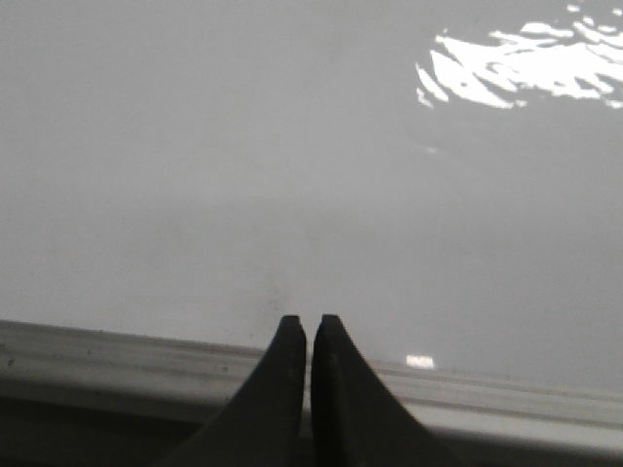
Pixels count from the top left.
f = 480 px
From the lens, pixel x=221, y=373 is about 15 centimeters away.
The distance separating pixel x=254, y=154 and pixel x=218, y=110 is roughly 2 centimeters.
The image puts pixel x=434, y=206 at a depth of 17 centimeters.
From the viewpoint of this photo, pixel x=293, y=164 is 18 centimeters away.
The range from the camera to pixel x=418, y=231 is 17 centimeters.
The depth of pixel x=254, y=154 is 18 centimeters.
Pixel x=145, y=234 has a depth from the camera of 18 centimeters.
